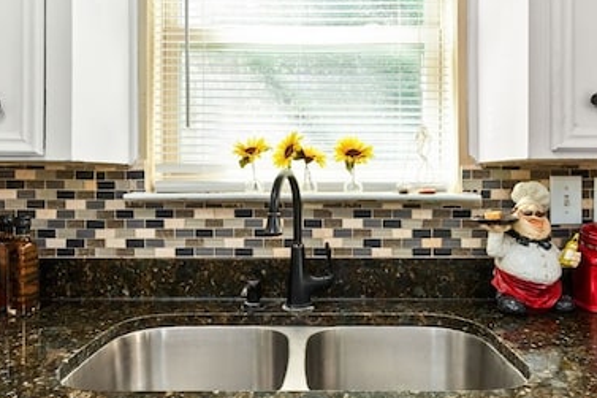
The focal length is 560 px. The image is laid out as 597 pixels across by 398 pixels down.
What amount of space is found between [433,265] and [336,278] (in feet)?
0.87

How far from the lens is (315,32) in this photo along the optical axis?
1608 mm

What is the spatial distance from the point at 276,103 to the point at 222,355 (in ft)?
2.31

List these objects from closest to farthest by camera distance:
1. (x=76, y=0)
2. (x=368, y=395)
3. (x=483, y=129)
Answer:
(x=368, y=395)
(x=76, y=0)
(x=483, y=129)

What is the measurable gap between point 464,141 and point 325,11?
54 cm

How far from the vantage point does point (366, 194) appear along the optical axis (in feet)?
4.89

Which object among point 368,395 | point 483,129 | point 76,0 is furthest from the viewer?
point 483,129

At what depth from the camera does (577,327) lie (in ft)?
4.31

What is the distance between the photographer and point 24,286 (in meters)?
1.41

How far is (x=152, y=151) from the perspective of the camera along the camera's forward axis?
62.1 inches

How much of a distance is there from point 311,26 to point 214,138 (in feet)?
1.40

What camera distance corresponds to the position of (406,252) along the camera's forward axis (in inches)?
61.1

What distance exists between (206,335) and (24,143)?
0.62 m

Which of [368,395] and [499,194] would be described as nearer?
[368,395]

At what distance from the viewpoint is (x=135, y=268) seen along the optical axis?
5.02 ft

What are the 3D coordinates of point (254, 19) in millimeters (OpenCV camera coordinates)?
(-128, -518, 1606)

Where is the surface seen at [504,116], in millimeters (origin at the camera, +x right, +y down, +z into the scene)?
(475, -191, 1307)

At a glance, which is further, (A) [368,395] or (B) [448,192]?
(B) [448,192]

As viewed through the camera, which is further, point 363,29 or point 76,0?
point 363,29

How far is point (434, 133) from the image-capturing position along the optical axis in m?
1.62

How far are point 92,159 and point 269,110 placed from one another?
534mm

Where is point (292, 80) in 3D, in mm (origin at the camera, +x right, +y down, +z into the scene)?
(-18, -344, 1613)

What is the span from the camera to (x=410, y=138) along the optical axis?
5.33 feet
